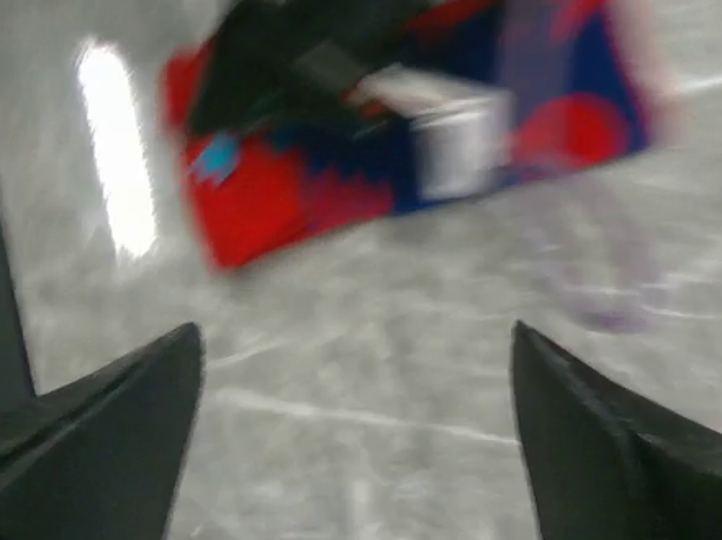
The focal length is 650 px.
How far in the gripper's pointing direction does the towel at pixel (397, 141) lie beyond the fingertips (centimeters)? about 23.8 centimeters
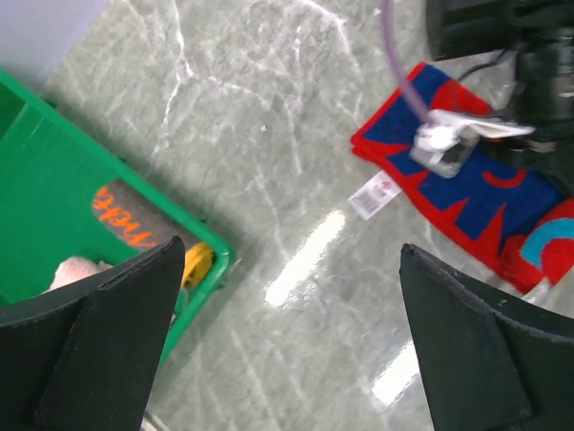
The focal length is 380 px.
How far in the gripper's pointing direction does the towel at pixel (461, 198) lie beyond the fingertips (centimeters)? about 16.6 centimeters
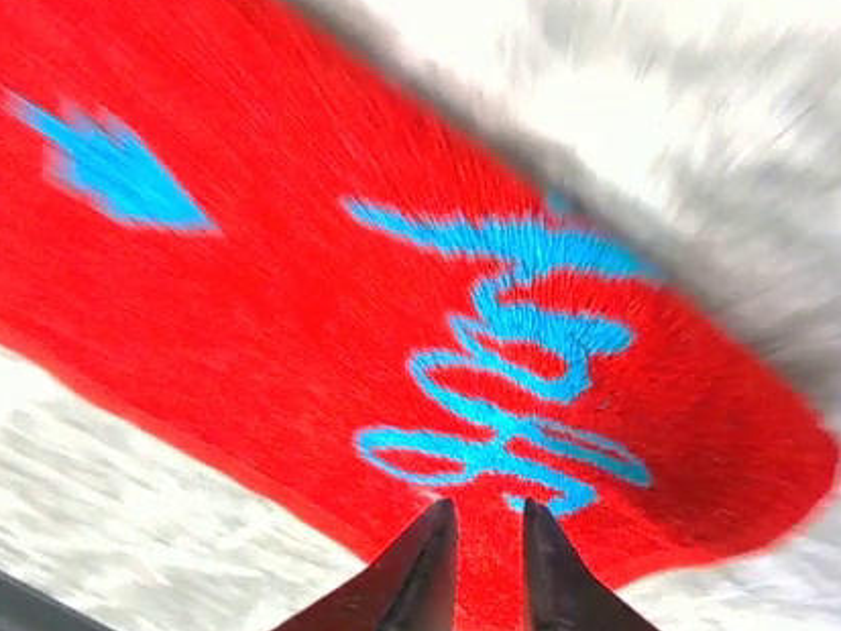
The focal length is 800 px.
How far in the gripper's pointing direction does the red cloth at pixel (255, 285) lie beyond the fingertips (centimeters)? about 4.4 centimeters
